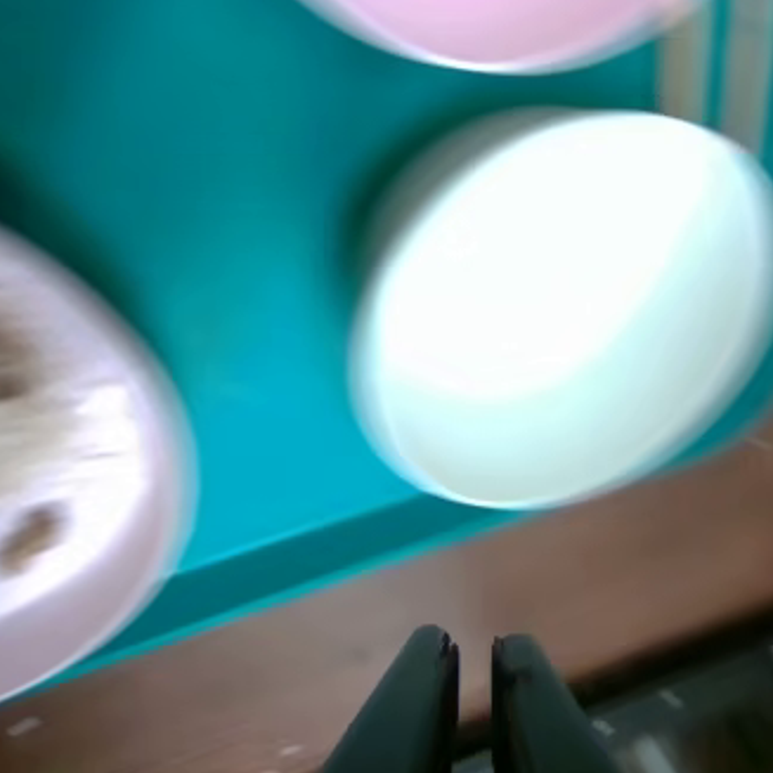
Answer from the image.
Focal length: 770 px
Operator: Sideways distance, fingertips to the pink bowl near column 509, row 20?
Robot: right: 0.3in
Operator: How far must the jaws travel forward to reach the level of the pink bowl near column 509, row 20?
A. 7.7in
B. 14.3in
C. 2.2in
D. 4.1in
Robot: D. 4.1in
